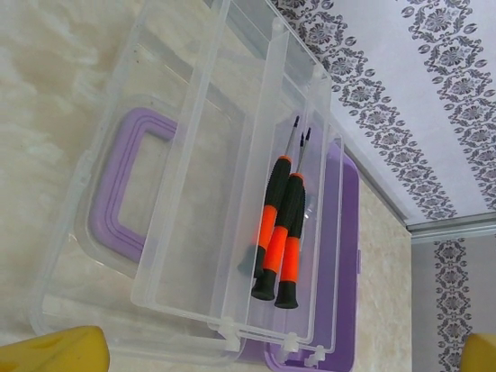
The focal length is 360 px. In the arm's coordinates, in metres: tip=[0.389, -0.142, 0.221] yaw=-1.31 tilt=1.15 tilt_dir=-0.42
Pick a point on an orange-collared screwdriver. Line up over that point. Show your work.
Orange-collared screwdriver: at (281, 171)
Spot straight below the gripper: (3, 340)
Offset right in the image ≈ 0.103 m
Offset up in the image ≈ 0.116 m
Image right, in the arm's axes = (cos(yaw), sin(yaw)) = (cos(-1.31), sin(-1.31)) = (0.258, -0.966)
Image up, in the arm's axes = (-sin(yaw), cos(yaw)) = (0.966, 0.258)
Move = offset right * image right + offset up * image up = 0.103 * (0.258, -0.966) + 0.116 * (0.966, 0.258) = (0.139, -0.070) m
Target = tip + move = (0.389, -0.142) + (0.139, -0.070) = (0.528, -0.212) m
Length of the move = sqrt(0.139^2 + (-0.070)^2) = 0.156 m
Lined up before the move (within 0.02 m)? 0.156 >= 0.02, so no
